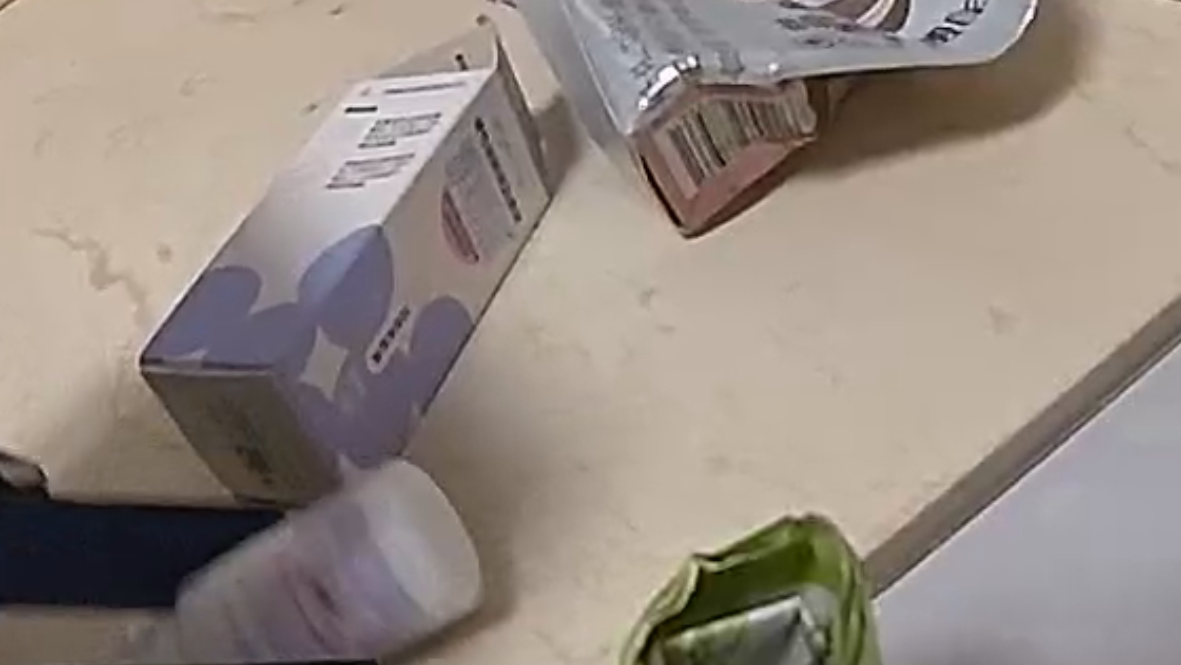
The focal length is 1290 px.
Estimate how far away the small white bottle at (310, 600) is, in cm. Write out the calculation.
Physical size ≈ 2.1 cm
Opposite edges: (270, 528), (343, 657)
Size in the image = √((343 − 270)² + (657 − 528)²) = 148 px
Depth = focal length × physical size / size in the image = 1290 × 2.1 / 148 = 18.3 cm
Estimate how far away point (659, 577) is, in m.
0.188
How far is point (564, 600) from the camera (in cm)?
19.0
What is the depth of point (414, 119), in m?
0.234
